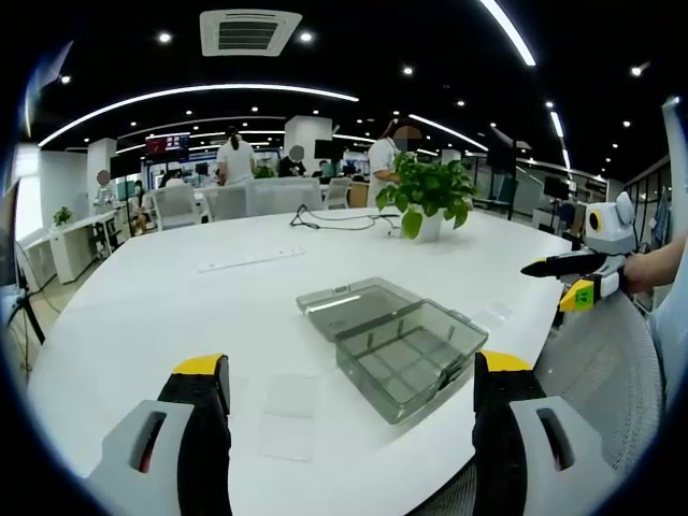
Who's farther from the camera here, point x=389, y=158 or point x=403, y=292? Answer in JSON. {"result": "point x=389, y=158"}
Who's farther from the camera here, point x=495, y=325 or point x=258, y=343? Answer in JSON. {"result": "point x=495, y=325"}
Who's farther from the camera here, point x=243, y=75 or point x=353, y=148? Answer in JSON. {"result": "point x=353, y=148"}
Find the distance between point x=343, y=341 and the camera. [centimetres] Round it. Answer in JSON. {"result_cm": 25}
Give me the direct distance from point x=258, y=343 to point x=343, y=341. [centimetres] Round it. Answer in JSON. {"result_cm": 12}
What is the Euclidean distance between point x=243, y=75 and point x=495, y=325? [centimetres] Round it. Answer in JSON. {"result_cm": 449}
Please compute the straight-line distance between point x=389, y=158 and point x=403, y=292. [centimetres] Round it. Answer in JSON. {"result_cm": 151}
